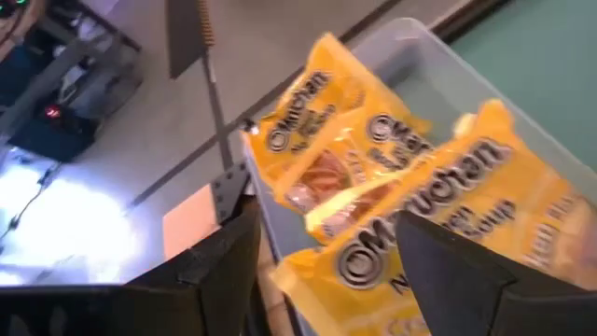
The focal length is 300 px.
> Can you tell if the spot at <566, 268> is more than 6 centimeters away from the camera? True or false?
true
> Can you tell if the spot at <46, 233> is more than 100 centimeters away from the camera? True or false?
true
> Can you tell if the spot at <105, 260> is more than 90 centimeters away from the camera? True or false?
true
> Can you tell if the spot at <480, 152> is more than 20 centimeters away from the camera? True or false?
false
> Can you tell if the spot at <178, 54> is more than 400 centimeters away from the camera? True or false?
false
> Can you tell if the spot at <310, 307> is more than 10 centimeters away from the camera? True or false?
true
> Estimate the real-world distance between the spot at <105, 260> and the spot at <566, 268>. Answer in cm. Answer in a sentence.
Going straight from the spot at <105, 260> to the spot at <566, 268> covers 240.5 centimeters.
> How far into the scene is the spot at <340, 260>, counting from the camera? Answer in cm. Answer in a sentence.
The image puts the spot at <340, 260> at a depth of 15.1 centimeters.
